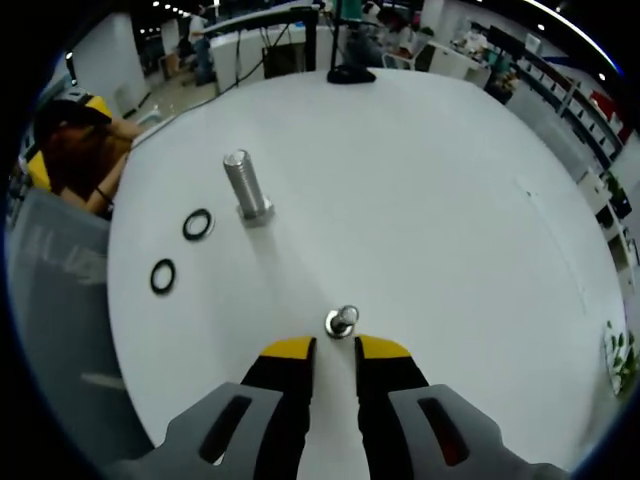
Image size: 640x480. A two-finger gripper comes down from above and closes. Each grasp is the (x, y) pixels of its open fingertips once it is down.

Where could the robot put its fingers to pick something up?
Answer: [[237, 217], [258, 162]]

